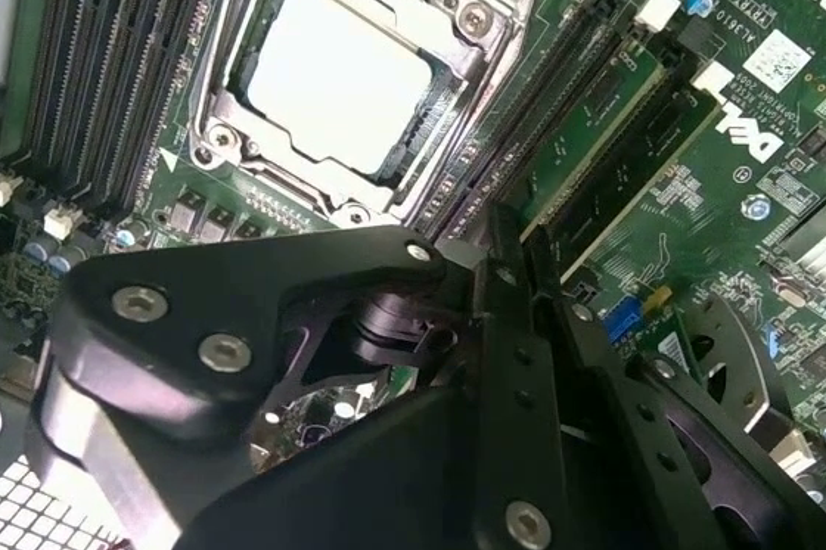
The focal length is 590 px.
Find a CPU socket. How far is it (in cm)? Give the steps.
Position in the image: (359, 53)
Endpoints: (217, 26), (482, 111)
Span in the image = sqrt((482 - 217)^2 + (111 - 26)^2) = 278 px
True span: about 7.7 cm
Depth = focal length * true span / span in the image = 590 * 7.7 / 278 = 16.3 cm
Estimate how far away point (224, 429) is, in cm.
7.1
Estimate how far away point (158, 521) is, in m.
0.065
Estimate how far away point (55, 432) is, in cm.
7.6
